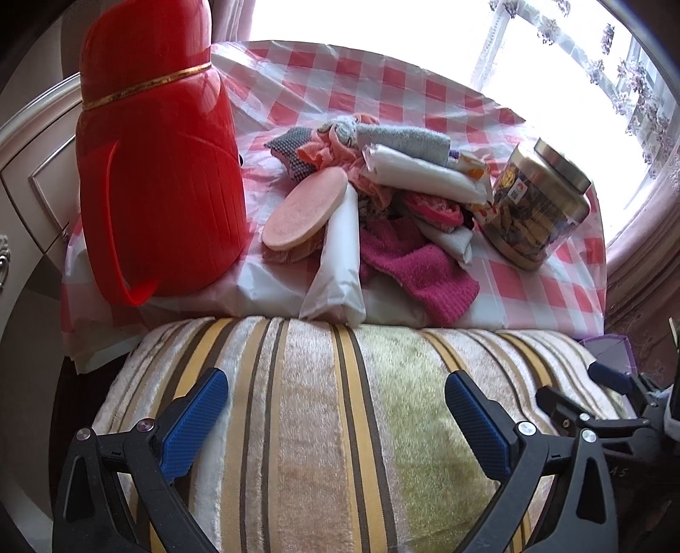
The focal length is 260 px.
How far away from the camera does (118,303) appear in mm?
118

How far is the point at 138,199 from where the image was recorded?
0.376 feet

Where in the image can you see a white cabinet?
[34,170]

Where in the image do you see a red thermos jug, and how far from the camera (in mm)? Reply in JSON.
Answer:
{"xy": [162, 170], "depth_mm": 113}

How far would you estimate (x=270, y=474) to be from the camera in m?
0.083

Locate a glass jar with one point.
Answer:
(536, 213)

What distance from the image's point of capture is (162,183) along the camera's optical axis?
0.118m

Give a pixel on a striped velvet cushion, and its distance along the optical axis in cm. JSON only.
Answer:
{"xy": [340, 426], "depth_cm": 10.6}

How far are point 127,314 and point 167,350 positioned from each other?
5.01 inches

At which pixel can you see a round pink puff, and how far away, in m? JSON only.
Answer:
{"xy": [304, 209], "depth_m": 0.223}

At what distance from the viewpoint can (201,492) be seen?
7.0 centimetres

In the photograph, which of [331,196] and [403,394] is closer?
[403,394]

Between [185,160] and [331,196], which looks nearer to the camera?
[185,160]

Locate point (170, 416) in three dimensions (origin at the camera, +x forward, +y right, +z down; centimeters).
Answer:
(6.9, -5.6, 4.2)

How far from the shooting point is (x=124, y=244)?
0.132 m

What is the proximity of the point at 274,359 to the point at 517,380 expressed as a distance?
15.7cm

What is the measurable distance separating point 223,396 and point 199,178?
0.413ft

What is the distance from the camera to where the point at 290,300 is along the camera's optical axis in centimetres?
21.6

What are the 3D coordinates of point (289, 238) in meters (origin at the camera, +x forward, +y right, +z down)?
(0.211, -0.038, -0.045)

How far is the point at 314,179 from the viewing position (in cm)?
24.2

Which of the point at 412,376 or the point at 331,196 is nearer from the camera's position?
the point at 412,376

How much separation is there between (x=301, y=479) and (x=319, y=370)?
5.8 cm
